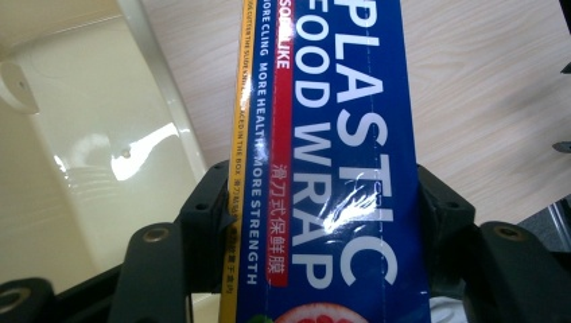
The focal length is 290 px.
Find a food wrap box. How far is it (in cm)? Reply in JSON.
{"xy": [323, 257], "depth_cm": 7.8}
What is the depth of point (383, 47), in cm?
10.0
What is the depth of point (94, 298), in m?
0.06
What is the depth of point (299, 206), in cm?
8.2
